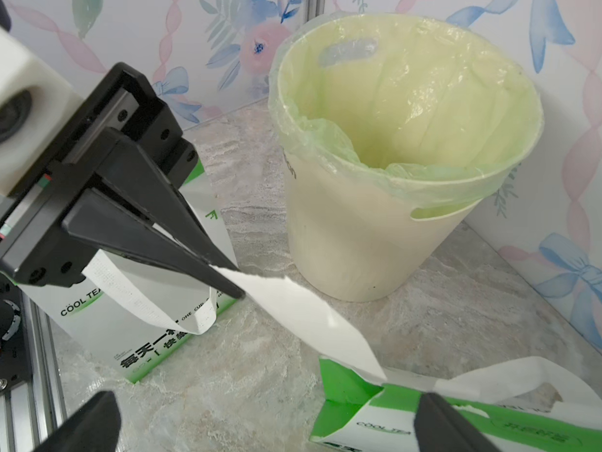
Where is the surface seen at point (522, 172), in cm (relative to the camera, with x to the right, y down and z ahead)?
(33.8, -7.7, 53.4)

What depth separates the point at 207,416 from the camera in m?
0.438

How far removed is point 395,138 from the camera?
50.7 cm

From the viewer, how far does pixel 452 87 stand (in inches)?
17.21

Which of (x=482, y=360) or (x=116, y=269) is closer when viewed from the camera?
(x=116, y=269)

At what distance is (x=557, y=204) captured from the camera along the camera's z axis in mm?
510

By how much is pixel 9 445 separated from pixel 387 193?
0.553 meters

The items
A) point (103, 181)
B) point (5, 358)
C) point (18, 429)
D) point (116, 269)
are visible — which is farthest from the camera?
point (5, 358)

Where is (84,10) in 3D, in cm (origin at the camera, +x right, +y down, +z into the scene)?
(-36.2, -33.6, 51.3)

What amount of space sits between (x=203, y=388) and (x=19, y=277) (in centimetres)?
38.6

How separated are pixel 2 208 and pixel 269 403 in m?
0.410

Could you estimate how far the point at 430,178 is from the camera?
0.927 ft

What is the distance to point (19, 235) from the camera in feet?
0.406

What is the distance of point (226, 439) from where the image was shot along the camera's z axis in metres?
0.427

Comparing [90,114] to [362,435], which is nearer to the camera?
[90,114]

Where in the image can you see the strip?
(297, 314)

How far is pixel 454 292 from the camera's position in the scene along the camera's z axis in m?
0.562

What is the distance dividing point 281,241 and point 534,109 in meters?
0.388
